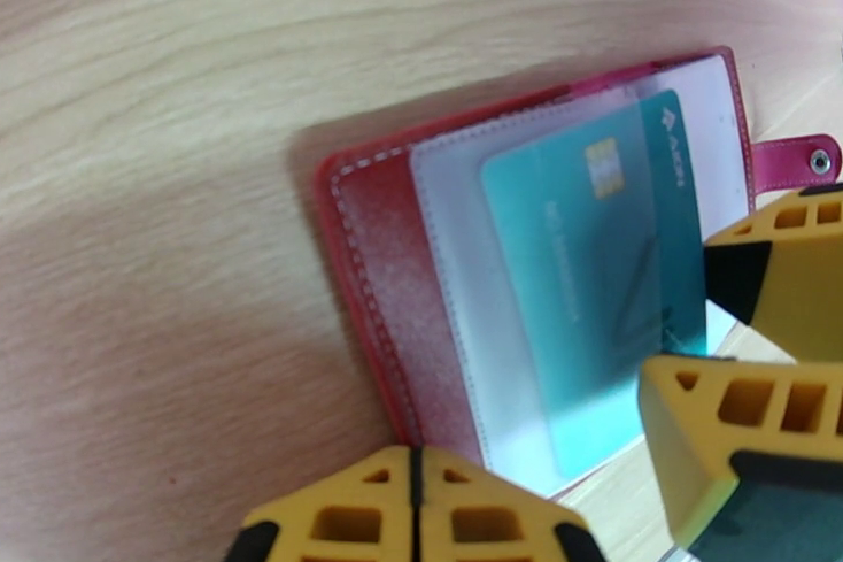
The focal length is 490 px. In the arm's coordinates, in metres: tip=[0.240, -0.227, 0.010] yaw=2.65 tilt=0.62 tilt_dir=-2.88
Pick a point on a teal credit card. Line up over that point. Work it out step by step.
Teal credit card: at (592, 205)
Where the gripper would land: (409, 454)
Error right in the image ≈ 0.034 m
Error up in the image ≈ 0.052 m
Image right, in the arm's axes = (cos(yaw), sin(yaw)) = (cos(2.65), sin(2.65)) = (-0.882, 0.472)
Image up, in the arm's axes = (-sin(yaw), cos(yaw)) = (-0.472, -0.882)
Move = error right * image right + error up * image up = 0.034 * (-0.882, 0.472) + 0.052 * (-0.472, -0.882) = (-0.055, -0.030) m
Target = tip + move = (0.240, -0.227) + (-0.055, -0.030) = (0.185, -0.257) m
Length of the move = sqrt((-0.055)^2 + (-0.030)^2) = 0.063 m
Lined up before moving (within 0.02 m)? 0.063 >= 0.02, so no
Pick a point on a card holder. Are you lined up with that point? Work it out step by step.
Card holder: at (371, 194)
Where the gripper would land: (409, 454)
Error right in the image ≈ -0.010 m
Error up in the image ≈ 0.055 m
Image right, in the arm's axes = (cos(yaw), sin(yaw)) = (cos(2.65), sin(2.65)) = (-0.882, 0.472)
Image up, in the arm's axes = (-sin(yaw), cos(yaw)) = (-0.472, -0.882)
Move = error right * image right + error up * image up = -0.010 * (-0.882, 0.472) + 0.055 * (-0.472, -0.882) = (-0.017, -0.053) m
Target = tip + move = (0.240, -0.227) + (-0.017, -0.053) = (0.223, -0.280) m
Length of the move = sqrt((-0.017)^2 + (-0.053)^2) = 0.056 m
Lined up (within 0.02 m)? 0.056 >= 0.02, so no
